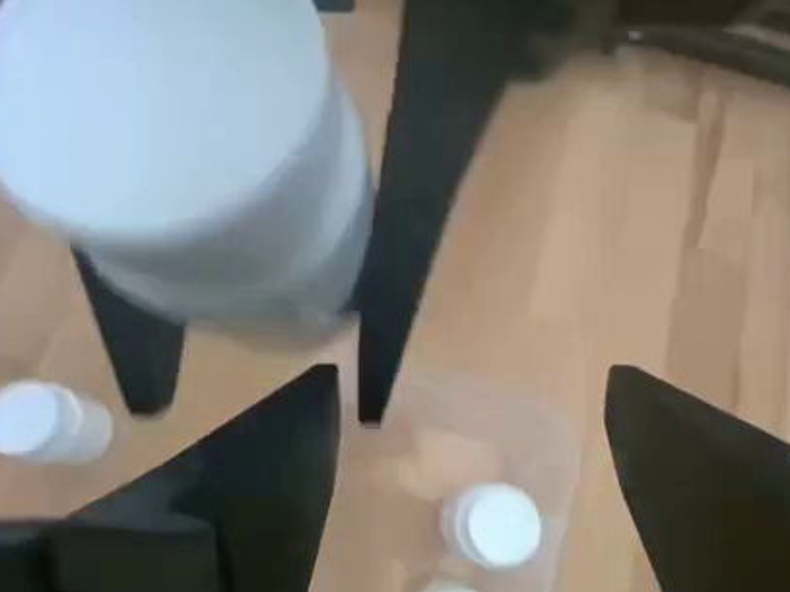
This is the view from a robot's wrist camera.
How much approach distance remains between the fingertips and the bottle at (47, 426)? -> 0.164 meters
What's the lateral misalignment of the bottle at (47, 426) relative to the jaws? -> left: 0.189 meters
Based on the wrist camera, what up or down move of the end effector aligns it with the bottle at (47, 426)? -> down: 0.117 meters
